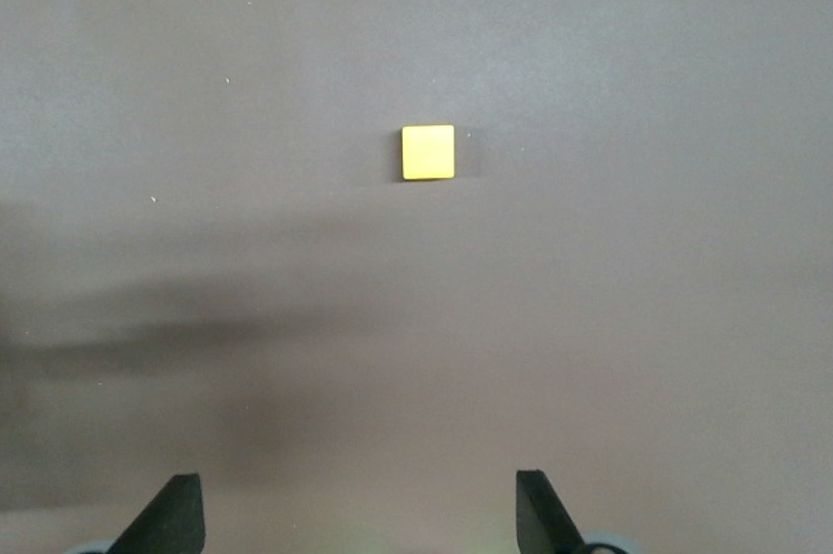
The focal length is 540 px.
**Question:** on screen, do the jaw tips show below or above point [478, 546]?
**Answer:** above

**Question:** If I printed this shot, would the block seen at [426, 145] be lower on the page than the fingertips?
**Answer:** no

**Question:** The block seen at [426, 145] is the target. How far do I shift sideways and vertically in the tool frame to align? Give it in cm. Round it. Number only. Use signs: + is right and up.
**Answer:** 5, 15

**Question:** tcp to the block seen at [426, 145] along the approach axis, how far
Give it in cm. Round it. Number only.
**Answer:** 38

